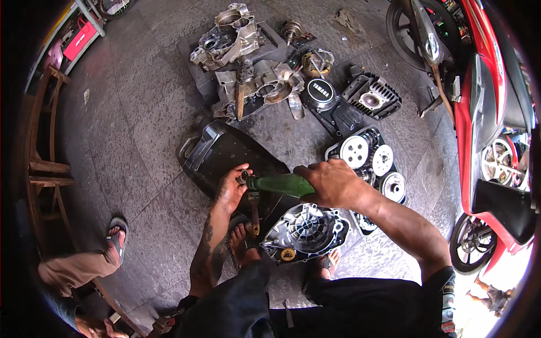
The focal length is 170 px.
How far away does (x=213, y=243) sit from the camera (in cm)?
35.9

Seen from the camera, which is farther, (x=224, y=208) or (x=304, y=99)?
(x=304, y=99)

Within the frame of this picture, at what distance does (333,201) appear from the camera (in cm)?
26.8

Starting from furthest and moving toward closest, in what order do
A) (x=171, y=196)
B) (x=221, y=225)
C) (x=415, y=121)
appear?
(x=415, y=121) → (x=171, y=196) → (x=221, y=225)

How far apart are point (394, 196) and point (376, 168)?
0.419 ft

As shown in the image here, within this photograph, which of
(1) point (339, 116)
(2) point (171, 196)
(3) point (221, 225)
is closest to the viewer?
(3) point (221, 225)

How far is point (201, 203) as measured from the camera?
51.6 centimetres

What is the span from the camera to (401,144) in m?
0.632

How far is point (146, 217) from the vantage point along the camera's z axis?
18.87 inches

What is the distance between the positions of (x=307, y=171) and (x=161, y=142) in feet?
1.708

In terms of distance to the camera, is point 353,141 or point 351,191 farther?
point 353,141

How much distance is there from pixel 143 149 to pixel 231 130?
1.171 ft

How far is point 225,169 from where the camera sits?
0.524 m

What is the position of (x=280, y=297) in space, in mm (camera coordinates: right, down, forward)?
(5, 488, 518)

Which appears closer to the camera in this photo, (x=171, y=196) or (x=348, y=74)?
(x=171, y=196)

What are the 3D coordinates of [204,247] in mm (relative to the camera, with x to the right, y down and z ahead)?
(-172, 186, 348)

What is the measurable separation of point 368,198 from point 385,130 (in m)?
0.534

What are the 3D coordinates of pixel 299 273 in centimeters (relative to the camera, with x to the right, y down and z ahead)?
(7.4, 38.2, 54.1)

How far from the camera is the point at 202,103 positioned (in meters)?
0.546

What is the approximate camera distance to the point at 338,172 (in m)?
0.275

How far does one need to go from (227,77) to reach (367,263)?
2.703ft

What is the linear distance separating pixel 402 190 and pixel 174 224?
82.3 cm

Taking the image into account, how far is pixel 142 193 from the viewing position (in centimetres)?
48.5
